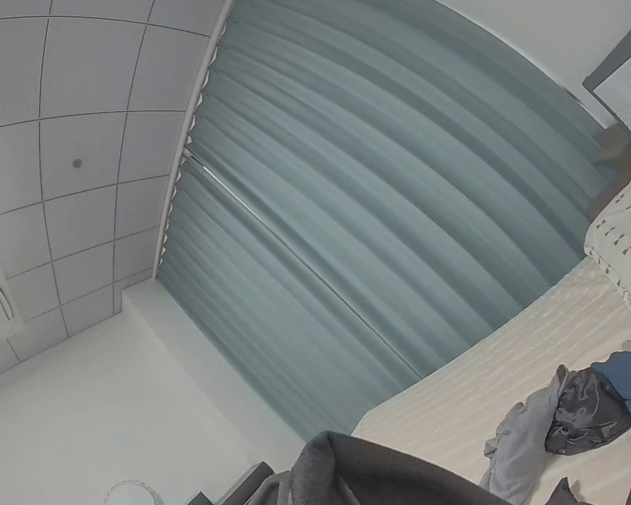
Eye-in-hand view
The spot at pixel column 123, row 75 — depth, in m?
1.63m
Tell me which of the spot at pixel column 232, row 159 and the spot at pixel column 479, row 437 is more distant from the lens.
The spot at pixel column 232, row 159
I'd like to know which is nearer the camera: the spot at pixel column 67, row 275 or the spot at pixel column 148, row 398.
The spot at pixel column 67, row 275
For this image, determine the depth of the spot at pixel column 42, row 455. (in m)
1.69m
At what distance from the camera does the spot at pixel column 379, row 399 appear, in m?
2.06m
